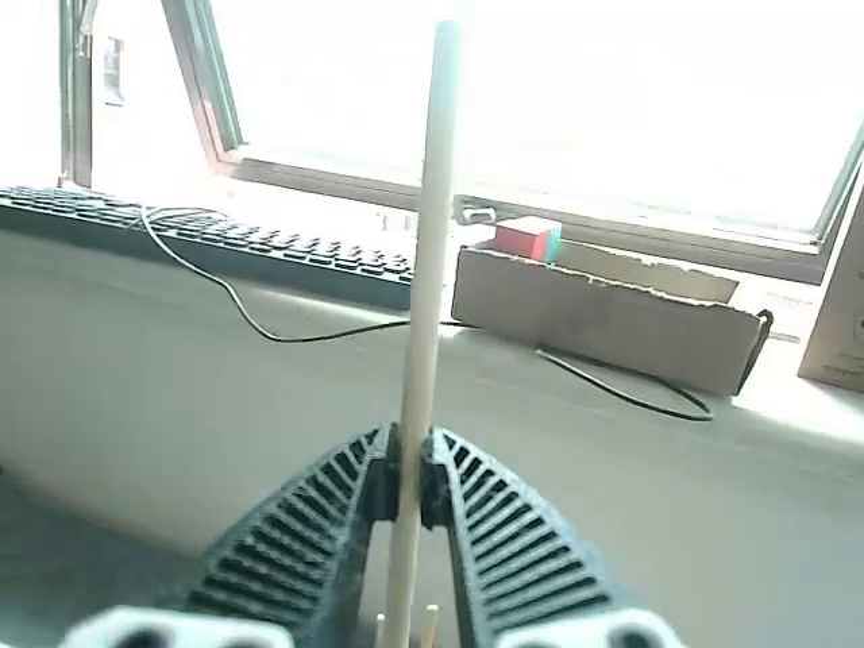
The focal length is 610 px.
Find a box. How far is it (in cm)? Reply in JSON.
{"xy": [598, 309], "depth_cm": 36.1}
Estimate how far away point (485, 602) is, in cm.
8.2
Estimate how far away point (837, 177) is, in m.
0.639
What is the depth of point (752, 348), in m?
0.332
